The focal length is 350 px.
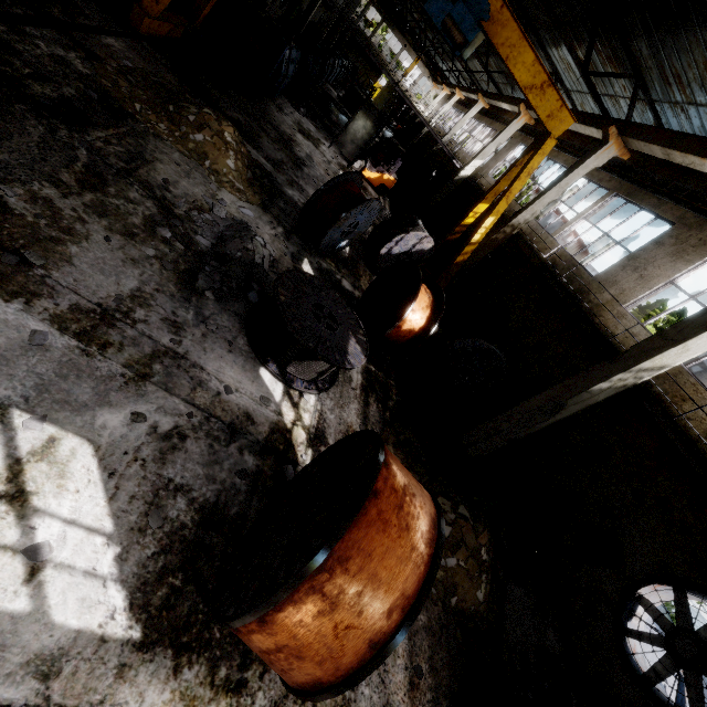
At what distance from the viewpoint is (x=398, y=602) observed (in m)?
2.57

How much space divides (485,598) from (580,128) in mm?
15969

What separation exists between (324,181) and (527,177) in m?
7.19

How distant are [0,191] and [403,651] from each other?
7560 millimetres

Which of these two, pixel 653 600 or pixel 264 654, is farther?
pixel 653 600

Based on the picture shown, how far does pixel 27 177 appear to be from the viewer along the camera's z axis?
180 inches

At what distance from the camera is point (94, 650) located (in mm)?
2691

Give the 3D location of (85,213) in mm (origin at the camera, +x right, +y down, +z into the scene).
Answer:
(-3715, -1938, 4902)

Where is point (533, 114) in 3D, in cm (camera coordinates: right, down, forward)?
(892, -1188, 1756)

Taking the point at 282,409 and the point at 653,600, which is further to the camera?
the point at 653,600

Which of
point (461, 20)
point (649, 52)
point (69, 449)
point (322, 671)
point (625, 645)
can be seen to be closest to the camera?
point (322, 671)

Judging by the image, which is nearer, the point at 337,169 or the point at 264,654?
the point at 264,654

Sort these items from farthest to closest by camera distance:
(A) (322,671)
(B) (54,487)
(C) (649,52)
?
(C) (649,52) > (B) (54,487) > (A) (322,671)

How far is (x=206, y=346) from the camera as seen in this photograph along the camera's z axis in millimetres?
5090

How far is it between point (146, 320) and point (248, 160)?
627 centimetres

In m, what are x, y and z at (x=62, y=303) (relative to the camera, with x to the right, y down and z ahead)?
(-3.28, -0.57, 3.99)

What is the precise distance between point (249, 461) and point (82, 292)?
286 centimetres

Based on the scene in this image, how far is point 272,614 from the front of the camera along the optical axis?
2.44 meters

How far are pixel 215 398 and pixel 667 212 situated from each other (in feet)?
49.4

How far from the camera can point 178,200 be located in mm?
6551

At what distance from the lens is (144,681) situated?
2785 mm

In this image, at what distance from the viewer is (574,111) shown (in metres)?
14.0

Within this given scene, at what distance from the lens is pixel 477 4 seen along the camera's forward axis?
9.23 m
